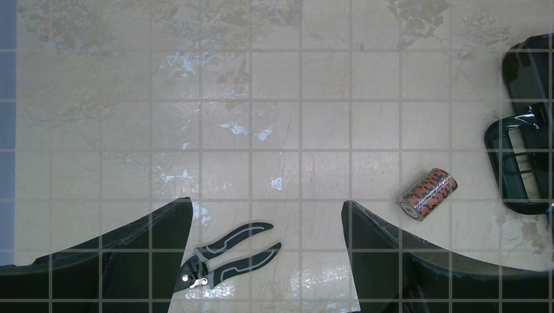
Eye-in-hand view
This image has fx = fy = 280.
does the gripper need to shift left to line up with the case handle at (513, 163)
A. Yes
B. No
B. No

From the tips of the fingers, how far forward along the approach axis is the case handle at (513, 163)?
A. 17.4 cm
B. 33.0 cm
A. 17.4 cm

